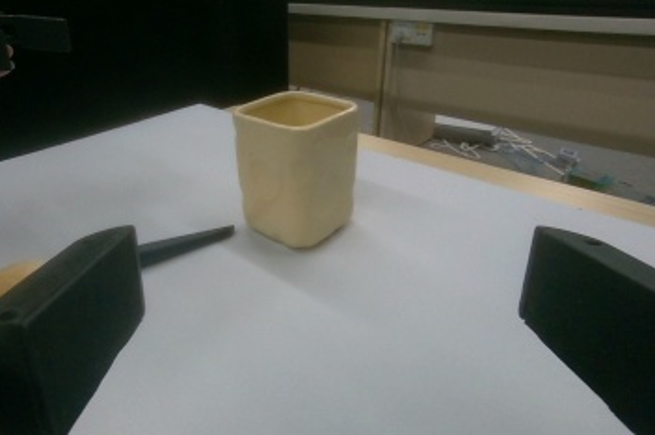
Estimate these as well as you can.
The camera is separated from the cup by 32 centimetres.
The cup is roughly 9 centimetres across.
The estimate for the length of the cup is 14 centimetres.
